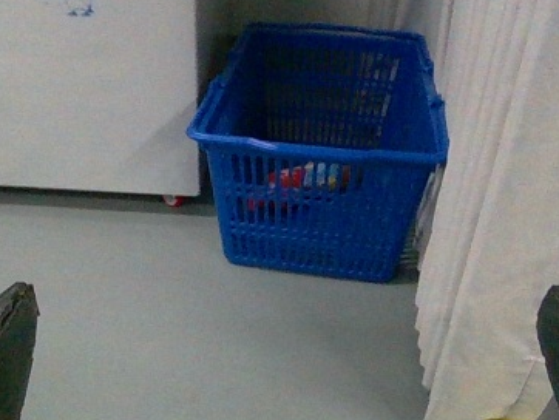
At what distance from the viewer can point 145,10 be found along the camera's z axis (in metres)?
0.776

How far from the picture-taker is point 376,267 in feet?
2.930

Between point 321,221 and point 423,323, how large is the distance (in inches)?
7.45

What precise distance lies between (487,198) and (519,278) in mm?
82

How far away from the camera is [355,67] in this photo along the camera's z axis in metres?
1.043

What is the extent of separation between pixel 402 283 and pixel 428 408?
23.7 cm

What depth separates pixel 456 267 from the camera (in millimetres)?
609

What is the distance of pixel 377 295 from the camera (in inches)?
35.23

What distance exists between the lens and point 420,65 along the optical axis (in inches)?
35.66

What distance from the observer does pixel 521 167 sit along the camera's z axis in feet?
1.618

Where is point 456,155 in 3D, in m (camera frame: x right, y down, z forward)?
(0.190, -0.060, 0.677)

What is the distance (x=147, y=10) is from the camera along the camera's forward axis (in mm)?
776

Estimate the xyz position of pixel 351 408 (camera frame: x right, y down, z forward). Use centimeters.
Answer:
(8.2, 23.0, 73.9)

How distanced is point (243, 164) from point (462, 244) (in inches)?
12.66

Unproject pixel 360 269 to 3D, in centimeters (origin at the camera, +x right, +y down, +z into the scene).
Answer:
(11.4, 8.4, 90.0)

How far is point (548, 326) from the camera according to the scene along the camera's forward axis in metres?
0.102
